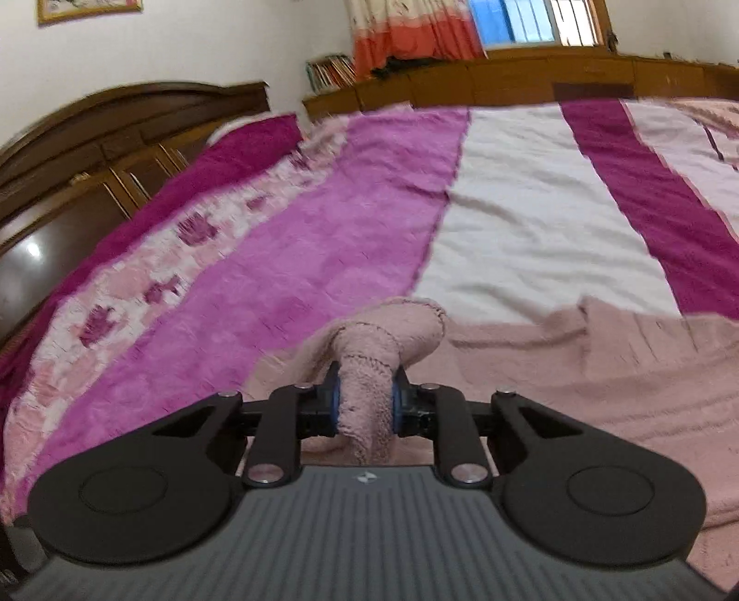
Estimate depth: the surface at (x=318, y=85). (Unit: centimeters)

Close to 238.7 centimeters.

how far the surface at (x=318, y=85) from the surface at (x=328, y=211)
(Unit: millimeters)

2245 millimeters

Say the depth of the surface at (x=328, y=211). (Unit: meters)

Depth: 0.704 meters.

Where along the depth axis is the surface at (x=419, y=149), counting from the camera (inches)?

Around 32.4 inches.

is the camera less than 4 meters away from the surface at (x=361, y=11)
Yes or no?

Yes.

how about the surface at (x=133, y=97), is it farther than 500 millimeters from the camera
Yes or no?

Yes.

